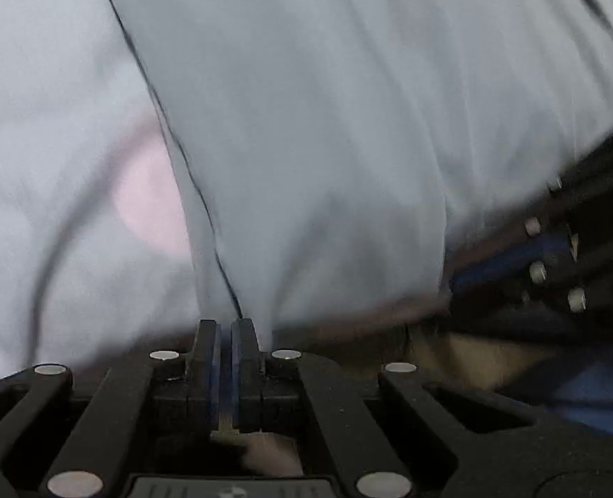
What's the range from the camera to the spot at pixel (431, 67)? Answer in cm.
24.8

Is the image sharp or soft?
Soft and slightly blurry

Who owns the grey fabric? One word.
Unknown

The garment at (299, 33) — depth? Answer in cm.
22.6

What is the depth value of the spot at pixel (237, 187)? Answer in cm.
20.8

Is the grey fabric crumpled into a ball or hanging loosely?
Hanging loosely

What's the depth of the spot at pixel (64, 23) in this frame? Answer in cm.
20.1

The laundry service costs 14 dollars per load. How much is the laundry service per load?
The laundry service costs 14 dollars per load.

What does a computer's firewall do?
It monitors network traffic and blocks connections that break its security rules.

